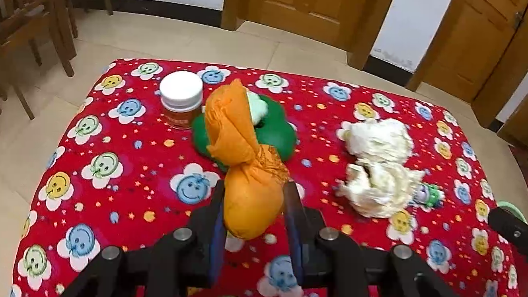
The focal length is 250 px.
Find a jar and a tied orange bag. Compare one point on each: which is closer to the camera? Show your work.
Jar: pixel (181, 89), depth ≈ 21.0 cm
Tied orange bag: pixel (256, 177), depth ≈ 10.8 cm
Depths: 10.8 < 21.0
Closer: tied orange bag
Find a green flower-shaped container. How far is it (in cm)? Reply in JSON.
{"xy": [274, 132], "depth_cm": 21.7}
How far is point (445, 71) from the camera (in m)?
1.487
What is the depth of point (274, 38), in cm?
156.6
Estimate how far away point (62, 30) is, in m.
0.934
